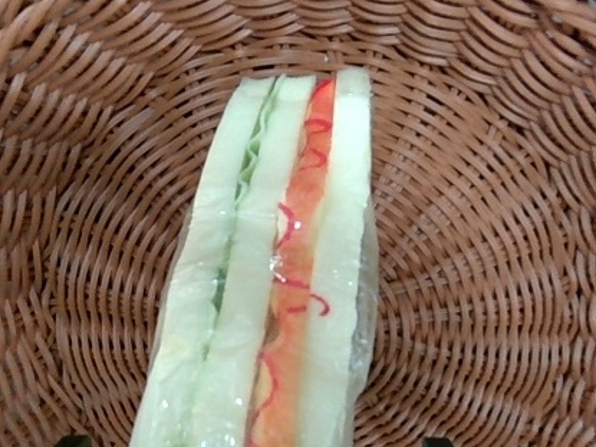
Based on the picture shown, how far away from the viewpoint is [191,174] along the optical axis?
21.6cm

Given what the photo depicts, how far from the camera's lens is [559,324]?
220 mm

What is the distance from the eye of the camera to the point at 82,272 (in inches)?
8.95

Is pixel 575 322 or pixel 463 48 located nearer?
pixel 463 48

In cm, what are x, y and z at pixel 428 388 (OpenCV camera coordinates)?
(5.4, 6.9, 22.7)

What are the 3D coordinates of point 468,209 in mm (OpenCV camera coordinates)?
(64, -5, 210)

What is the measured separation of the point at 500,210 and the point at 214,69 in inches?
4.70

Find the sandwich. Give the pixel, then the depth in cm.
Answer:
(270, 332), 13.6 cm

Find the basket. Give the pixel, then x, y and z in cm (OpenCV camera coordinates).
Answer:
(556,276), at (10.1, 2.1, 21.6)

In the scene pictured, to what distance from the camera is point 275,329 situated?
5.37 inches

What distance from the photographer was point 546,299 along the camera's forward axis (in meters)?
0.216

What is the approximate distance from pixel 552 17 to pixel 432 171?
63 mm

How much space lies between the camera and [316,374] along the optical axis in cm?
13.1

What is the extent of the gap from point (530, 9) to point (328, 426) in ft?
0.428

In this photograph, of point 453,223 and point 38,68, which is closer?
point 38,68

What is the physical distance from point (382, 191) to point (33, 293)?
0.148 meters

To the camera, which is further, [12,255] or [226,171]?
[12,255]

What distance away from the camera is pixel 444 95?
0.207 metres

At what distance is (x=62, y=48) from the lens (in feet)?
0.596
